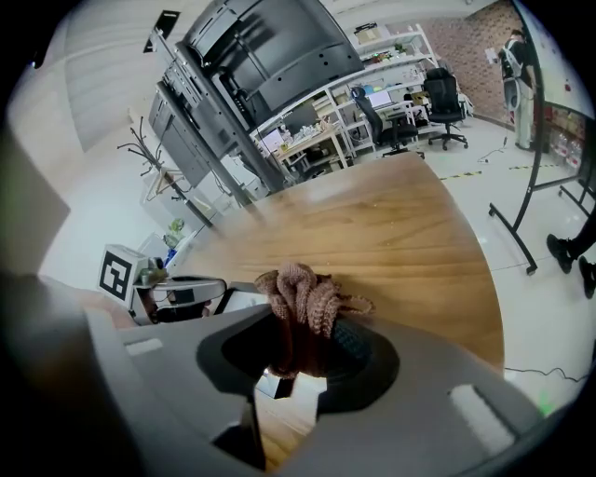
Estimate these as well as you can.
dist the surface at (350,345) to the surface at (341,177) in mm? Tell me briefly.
A straight line from the surface at (350,345) to the surface at (341,177) would be 349mm long.
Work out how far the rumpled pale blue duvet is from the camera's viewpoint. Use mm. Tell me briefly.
I can't see the rumpled pale blue duvet here.
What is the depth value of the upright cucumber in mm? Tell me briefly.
I don't see any upright cucumber in this image.
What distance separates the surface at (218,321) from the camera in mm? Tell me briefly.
The distance between the lens and the surface at (218,321) is 62mm.
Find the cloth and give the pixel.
(303,299)
